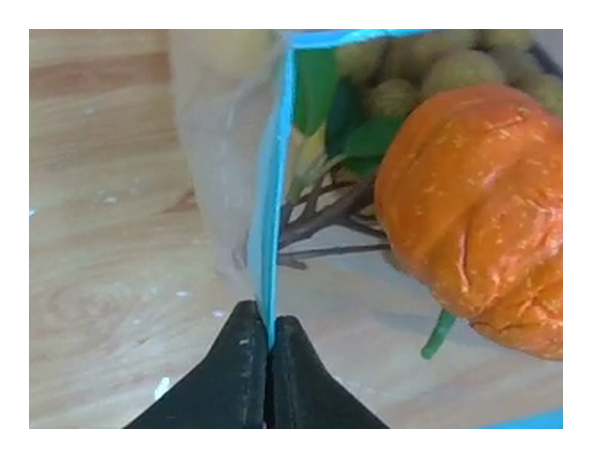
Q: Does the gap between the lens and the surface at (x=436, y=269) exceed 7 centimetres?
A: yep
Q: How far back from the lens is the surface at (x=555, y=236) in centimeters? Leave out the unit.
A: 15.3
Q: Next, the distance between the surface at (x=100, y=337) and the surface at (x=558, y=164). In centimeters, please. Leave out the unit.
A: 21.7
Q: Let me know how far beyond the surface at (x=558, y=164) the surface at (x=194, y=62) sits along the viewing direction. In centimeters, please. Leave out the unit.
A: 15.4
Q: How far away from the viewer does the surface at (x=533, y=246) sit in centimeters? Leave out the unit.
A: 15.3
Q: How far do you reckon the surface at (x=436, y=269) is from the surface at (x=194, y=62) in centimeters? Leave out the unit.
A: 18.7
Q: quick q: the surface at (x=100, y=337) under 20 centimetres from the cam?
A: nope
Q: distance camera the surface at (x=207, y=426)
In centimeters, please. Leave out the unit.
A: 8.3
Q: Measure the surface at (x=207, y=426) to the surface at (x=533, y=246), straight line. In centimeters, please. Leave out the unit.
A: 9.6
